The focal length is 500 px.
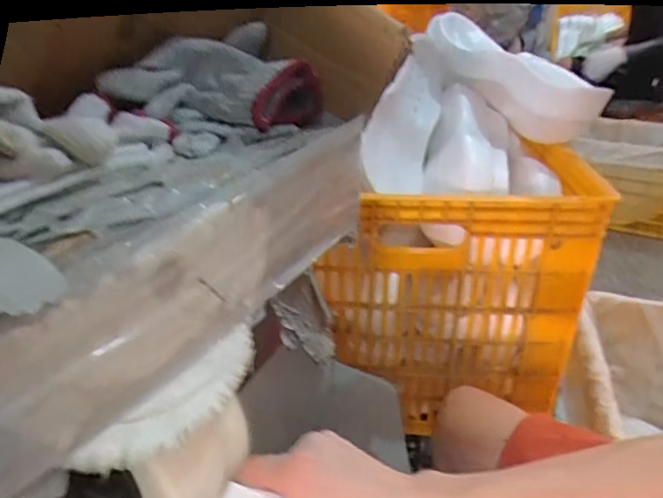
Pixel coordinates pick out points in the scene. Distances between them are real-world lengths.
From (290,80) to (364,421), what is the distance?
0.408 meters

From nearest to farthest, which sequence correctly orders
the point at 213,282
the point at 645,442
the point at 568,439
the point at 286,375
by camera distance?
the point at 213,282 < the point at 645,442 < the point at 568,439 < the point at 286,375

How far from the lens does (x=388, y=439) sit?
0.610 metres

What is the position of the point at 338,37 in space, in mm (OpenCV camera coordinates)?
(7, -188, 445)

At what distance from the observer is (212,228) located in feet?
0.917

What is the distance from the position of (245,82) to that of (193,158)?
0.410ft

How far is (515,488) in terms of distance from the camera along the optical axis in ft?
1.027

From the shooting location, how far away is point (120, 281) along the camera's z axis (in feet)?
0.756

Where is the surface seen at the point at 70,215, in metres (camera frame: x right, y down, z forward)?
(-0.127, -0.016, 0.243)

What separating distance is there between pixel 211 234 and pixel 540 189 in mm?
557

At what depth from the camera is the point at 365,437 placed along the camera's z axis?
61.8 centimetres

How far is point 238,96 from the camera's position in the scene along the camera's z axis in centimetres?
43.1

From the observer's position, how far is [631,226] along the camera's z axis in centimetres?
248.4

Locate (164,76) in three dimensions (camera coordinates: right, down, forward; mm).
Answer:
(-146, -150, 436)

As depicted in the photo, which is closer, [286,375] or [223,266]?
[223,266]

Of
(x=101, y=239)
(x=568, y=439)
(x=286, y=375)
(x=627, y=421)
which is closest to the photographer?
(x=101, y=239)

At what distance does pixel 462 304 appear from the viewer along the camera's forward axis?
28.28 inches

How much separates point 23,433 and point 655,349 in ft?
4.363

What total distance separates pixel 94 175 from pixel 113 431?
14.2 centimetres

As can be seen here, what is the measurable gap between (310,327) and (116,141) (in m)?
0.349

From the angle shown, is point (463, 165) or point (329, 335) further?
point (463, 165)

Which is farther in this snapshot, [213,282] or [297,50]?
[297,50]

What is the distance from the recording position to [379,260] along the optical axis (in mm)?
657
